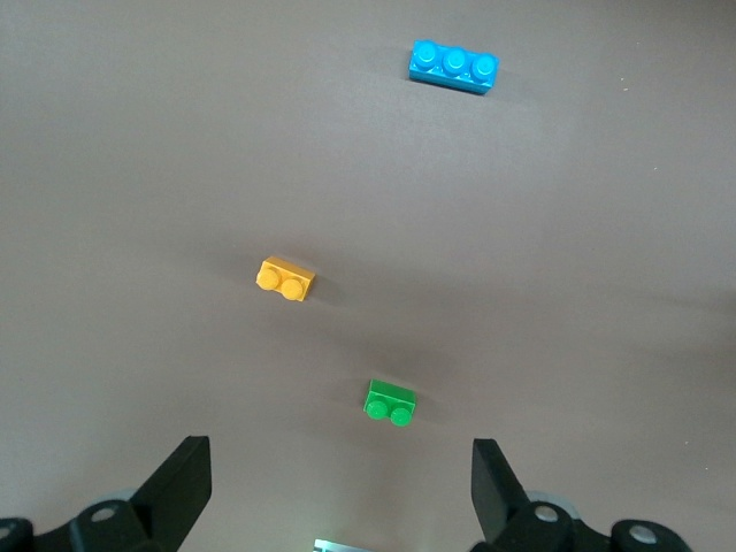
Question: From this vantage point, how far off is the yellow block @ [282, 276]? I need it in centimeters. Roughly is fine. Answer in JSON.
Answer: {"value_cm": 55}

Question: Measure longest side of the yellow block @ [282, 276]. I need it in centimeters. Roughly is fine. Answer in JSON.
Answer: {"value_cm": 6}

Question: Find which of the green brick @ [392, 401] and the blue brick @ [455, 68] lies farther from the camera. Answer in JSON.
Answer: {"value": "green brick"}

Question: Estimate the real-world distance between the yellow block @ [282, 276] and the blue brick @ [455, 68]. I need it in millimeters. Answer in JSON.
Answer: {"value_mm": 309}

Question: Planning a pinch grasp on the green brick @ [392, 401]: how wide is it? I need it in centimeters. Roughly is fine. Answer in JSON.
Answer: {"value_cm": 6}

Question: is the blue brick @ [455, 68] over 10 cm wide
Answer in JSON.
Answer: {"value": false}

